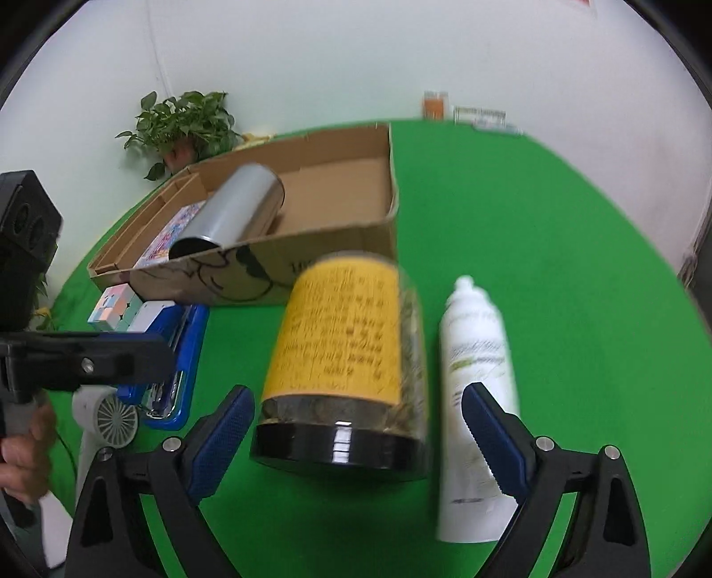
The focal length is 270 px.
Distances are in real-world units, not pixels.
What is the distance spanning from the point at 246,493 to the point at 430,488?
12.1 centimetres

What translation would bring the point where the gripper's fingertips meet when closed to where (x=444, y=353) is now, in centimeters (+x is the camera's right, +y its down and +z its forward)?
(5.3, -0.8, 3.4)

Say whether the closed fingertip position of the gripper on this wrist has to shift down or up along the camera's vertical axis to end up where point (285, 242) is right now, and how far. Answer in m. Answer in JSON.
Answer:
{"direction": "up", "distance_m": 0.083}

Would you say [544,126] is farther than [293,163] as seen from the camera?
Yes

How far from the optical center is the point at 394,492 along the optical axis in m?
0.137

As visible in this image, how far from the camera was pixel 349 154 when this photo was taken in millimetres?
439

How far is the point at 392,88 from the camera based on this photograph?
71.0 cm

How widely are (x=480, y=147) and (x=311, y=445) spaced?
2.193 ft

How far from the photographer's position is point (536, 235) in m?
0.275

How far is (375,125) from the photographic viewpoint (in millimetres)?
392

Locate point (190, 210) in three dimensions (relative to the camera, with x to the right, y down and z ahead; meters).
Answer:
(-0.267, -0.156, 0.357)

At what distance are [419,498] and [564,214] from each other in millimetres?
408

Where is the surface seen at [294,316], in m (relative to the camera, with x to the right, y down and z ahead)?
(-0.031, 0.004, 0.133)

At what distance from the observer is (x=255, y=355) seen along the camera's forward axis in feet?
0.708

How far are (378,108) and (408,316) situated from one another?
3.134ft

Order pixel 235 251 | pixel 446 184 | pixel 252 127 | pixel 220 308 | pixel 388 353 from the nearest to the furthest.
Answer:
1. pixel 388 353
2. pixel 235 251
3. pixel 220 308
4. pixel 446 184
5. pixel 252 127

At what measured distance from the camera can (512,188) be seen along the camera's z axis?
0.360 m

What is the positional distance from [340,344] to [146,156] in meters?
1.224

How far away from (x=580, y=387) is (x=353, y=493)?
0.183 meters

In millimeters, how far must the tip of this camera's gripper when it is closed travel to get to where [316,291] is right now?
50

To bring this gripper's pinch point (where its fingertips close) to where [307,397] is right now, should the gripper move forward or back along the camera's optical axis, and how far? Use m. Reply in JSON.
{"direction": "back", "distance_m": 0.029}

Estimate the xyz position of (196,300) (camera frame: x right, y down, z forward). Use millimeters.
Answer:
(-166, -8, 247)

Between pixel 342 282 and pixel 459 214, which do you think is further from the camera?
pixel 459 214

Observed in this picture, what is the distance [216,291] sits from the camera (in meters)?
0.234

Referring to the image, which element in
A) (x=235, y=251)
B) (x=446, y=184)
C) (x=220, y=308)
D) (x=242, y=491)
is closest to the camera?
(x=242, y=491)

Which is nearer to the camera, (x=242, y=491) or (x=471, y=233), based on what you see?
(x=242, y=491)

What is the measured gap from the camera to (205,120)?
72.0cm
